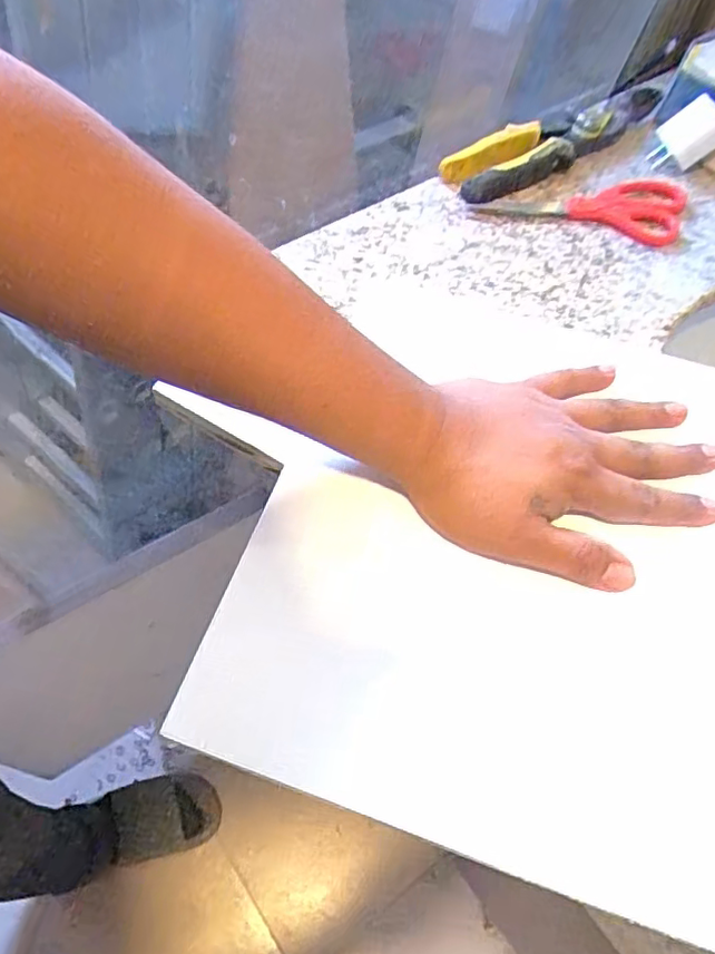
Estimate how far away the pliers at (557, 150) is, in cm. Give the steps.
Edges: (448, 184), (662, 91)
Actual size across the line of sight ≈ 20.6 cm
Size in pixels = √((662 - 448)² + (184 - 91)²) = 233 px
Focal length ≈ 640 px
Depth = focal length · actual size / size in pixels = 640 · 20.6 / 233 = 56.6 cm
